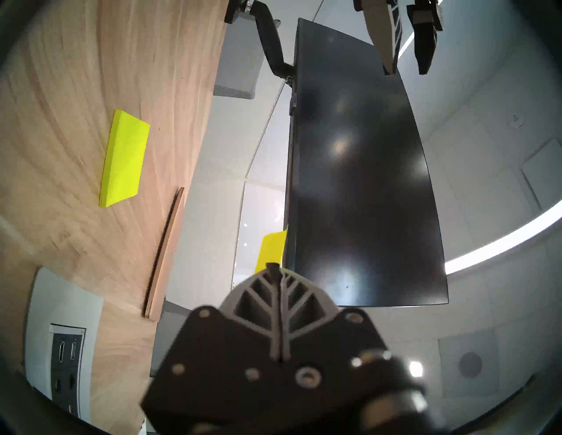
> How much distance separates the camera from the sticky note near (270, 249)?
0.16 m.
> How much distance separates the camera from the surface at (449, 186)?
2.00 m.
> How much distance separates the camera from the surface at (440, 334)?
1.71 m.
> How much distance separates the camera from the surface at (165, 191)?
0.39 m.
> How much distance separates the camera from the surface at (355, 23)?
1.46 m.
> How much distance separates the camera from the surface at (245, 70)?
1.07 m.
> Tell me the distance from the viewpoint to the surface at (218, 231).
2.65 m.
